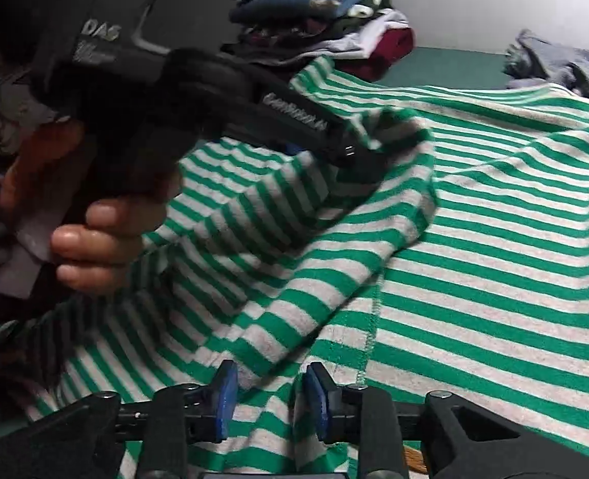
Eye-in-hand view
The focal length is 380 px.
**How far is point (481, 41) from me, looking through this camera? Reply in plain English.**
From the look of it, point (481, 41) is 0.514 m from the camera.

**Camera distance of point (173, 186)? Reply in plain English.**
The depth of point (173, 186) is 0.180 m.

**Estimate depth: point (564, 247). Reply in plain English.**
Along the camera's viewing axis, point (564, 247) is 0.205 m out.

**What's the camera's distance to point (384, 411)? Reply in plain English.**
The depth of point (384, 411) is 0.083 m.

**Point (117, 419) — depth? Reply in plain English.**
The camera depth at point (117, 419) is 0.078 m.

